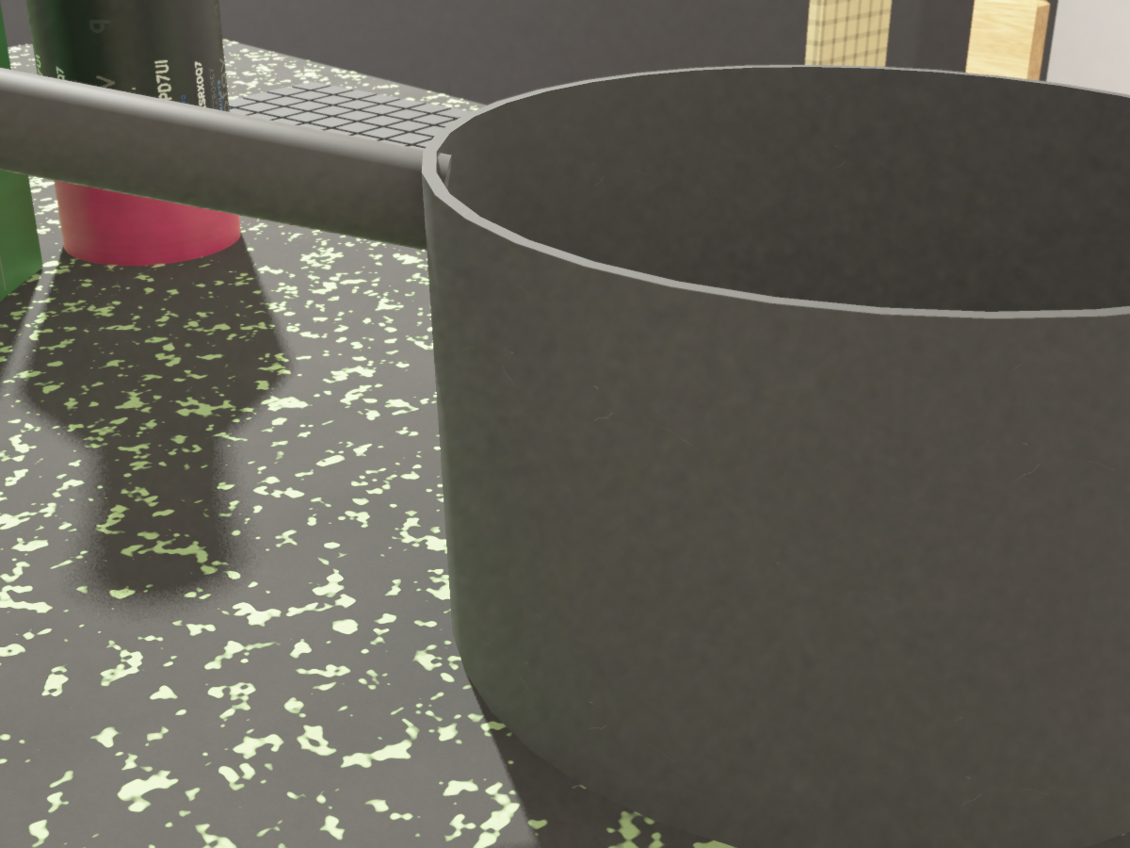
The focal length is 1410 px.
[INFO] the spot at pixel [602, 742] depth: 0.286 m
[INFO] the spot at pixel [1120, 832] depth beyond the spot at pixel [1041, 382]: 0.055 m
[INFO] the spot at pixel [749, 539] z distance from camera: 0.247 m
